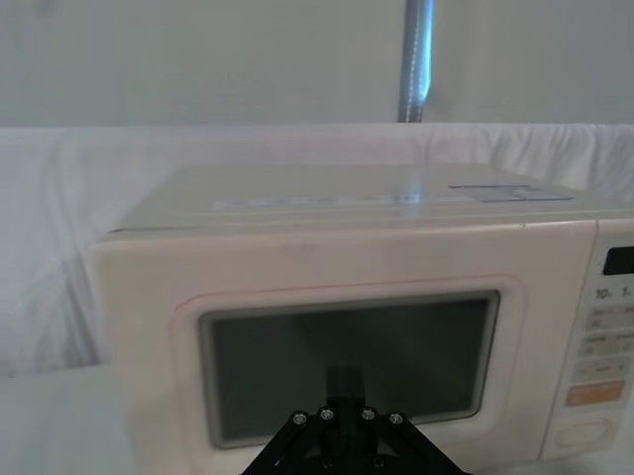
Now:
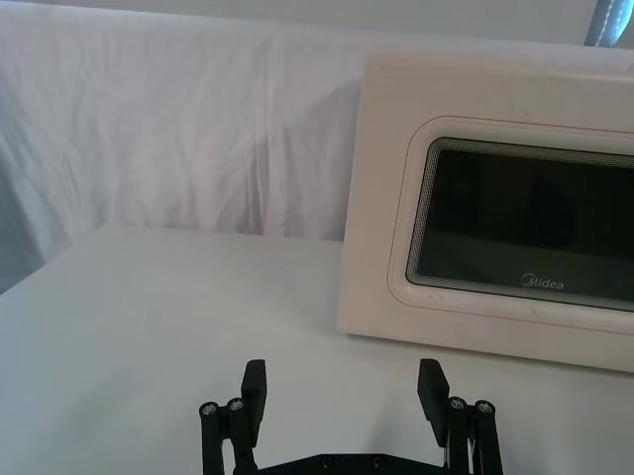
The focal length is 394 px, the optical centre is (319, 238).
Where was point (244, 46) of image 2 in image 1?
[27, 158]
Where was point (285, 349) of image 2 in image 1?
out of view
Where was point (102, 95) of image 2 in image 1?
out of view
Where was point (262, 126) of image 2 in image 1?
[69, 240]
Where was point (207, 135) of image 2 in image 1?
out of view
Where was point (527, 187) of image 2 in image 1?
[312, 338]
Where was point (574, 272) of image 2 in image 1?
[381, 398]
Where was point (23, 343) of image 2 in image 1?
out of view
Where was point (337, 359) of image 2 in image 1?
out of view
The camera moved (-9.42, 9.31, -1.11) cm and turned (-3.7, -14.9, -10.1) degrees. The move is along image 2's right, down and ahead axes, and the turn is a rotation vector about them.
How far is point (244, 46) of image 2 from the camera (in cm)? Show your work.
Match in image 1: (27, 158)
Lens distortion: small
Corrected for the turn = (27, 158) rotated by (3.7, 14.9, 10.1) degrees = (176, 108)
Shift in x = 176 - 244 = -68 px
Pixels from centre = 176 - 319 = -143 px
Depth = (focal length * move right - pixels from centre * move ahead) / shift = (394 * (-9.42) - (-143) * (-1.11)) / (-68) = (-3711.48 - 158.73) / (-68) = -3870.21 / (-68) = 56.9 cm
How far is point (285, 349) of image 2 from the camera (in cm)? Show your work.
Match in image 1: out of view, so can't triangulate
Estimated depth ≈ 36.3 cm
